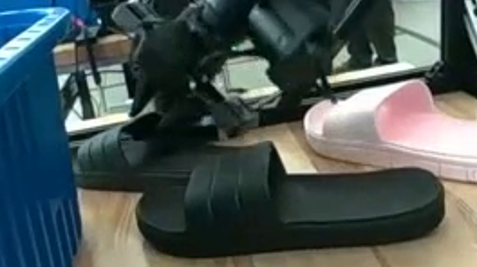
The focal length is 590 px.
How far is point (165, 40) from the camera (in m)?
0.597
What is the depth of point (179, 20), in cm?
59.4
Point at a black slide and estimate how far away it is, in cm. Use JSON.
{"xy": [250, 208], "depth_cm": 45.0}
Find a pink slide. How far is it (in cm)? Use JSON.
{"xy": [385, 130], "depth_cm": 54.5}
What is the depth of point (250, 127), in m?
0.718
